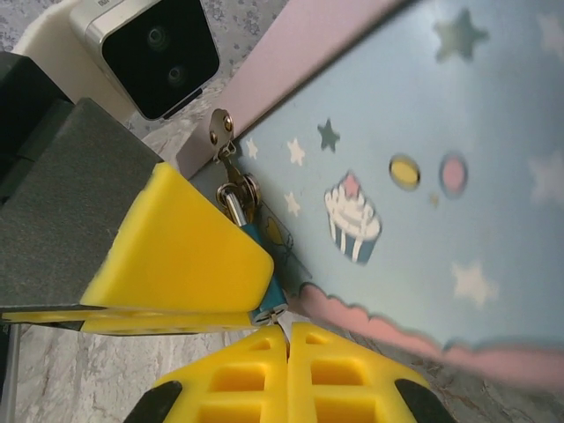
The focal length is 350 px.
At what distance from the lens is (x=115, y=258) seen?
6.6cm

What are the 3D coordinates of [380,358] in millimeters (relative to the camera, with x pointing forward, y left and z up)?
(71, -20, -31)

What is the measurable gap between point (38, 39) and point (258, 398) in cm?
11.6

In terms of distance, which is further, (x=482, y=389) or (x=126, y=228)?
(x=482, y=389)

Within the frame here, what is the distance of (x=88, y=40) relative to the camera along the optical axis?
0.333 feet

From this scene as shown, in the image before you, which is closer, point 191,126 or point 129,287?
point 129,287

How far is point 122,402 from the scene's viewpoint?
0.242 m

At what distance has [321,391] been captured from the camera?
0.060 metres

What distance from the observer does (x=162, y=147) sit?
21.61 inches

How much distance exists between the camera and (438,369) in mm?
165

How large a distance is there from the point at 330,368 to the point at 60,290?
5.5cm

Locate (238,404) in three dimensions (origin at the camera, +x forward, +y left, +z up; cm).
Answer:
(5.9, 0.8, -3.3)

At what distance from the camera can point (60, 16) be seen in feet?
0.339

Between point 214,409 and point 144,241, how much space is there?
1.34 inches

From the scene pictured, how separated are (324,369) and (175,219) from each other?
1.75 inches

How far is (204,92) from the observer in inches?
25.28

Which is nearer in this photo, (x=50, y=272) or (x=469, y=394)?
(x=50, y=272)

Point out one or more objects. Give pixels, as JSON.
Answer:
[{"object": "padlock", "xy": [267, 270]}, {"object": "cartoon-printed tin", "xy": [413, 167]}, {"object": "key", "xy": [282, 318]}]
